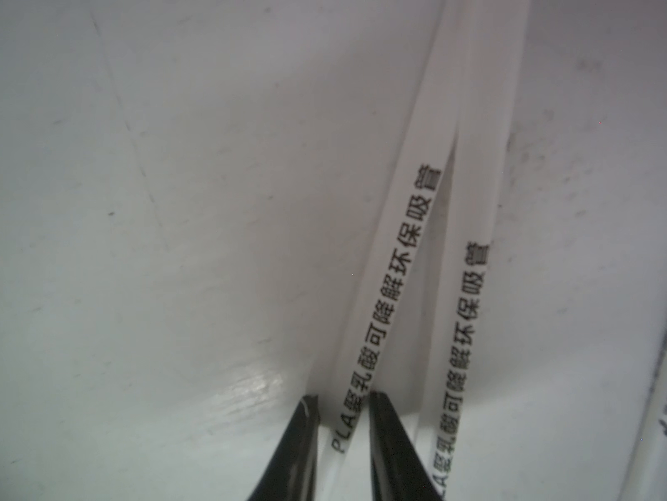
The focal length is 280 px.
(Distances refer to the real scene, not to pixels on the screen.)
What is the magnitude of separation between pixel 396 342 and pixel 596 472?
0.290 ft

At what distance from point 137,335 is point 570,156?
0.14 meters

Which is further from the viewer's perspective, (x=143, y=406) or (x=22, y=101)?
(x=143, y=406)

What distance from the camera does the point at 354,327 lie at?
87mm

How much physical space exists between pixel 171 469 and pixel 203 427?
0.069ft

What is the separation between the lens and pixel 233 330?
88 mm

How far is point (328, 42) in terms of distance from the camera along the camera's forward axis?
0.07 m

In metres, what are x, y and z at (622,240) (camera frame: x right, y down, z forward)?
(0.084, -0.003, 0.081)

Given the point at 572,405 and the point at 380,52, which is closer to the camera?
the point at 380,52

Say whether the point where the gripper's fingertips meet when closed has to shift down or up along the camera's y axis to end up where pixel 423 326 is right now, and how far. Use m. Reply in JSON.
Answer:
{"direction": "up", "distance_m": 0.028}

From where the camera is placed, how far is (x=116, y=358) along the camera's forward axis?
0.09 metres

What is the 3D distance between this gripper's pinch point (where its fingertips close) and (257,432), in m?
0.03

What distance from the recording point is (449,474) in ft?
0.33

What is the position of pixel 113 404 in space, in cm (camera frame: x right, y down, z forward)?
(-7.3, 4.7, 9.3)

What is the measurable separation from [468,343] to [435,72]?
7.3 centimetres

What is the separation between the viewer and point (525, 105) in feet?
0.24

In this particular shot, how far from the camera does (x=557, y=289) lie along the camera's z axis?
8.5cm

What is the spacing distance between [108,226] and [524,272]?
0.12 meters

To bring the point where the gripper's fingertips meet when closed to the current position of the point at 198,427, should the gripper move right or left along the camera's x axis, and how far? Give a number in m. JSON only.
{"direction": "left", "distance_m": 0.047}

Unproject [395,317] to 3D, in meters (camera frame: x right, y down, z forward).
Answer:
(0.019, 0.019, 0.087)

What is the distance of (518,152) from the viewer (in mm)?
76

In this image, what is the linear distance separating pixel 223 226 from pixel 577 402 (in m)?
0.13

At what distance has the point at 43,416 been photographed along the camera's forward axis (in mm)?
94

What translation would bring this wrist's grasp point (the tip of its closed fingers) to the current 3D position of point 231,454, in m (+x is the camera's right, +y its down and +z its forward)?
(-0.037, 0.016, 0.003)

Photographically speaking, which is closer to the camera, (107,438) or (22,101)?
(22,101)
